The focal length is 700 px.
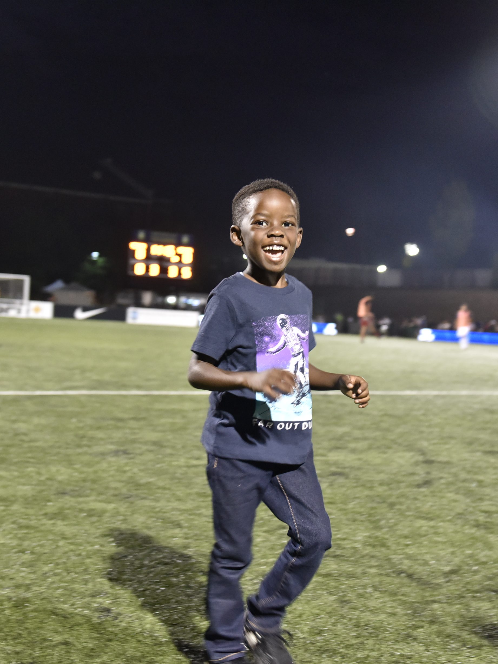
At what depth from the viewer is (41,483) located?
454 cm

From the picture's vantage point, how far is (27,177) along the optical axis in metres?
65.2

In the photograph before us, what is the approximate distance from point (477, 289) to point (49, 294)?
3177 cm

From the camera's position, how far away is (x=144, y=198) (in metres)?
69.9

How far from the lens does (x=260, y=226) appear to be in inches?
91.0

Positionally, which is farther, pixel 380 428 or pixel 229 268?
pixel 229 268

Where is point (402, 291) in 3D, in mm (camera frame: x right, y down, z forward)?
(12159, -3222, 55344)

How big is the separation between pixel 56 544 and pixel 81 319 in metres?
33.7

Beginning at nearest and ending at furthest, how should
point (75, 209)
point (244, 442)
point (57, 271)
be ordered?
point (244, 442)
point (57, 271)
point (75, 209)

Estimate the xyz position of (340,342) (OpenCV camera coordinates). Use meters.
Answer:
(3.35, 0.38, 25.47)

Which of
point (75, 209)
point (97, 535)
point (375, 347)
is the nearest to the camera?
point (97, 535)

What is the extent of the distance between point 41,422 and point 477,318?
4715 centimetres

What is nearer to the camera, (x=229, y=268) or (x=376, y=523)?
(x=376, y=523)

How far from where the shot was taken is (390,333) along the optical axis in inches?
1687

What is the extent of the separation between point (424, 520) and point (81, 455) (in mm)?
2670

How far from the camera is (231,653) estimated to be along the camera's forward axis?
2297 mm

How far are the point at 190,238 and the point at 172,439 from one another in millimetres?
33994

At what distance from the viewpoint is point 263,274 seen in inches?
92.0

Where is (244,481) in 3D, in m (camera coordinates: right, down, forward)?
(-0.01, 0.47, 2.21)

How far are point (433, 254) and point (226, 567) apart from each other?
67.9 m

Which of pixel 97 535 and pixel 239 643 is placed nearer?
pixel 239 643

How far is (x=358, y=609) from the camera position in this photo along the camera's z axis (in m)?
2.78

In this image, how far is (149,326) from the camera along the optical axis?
32.4 metres
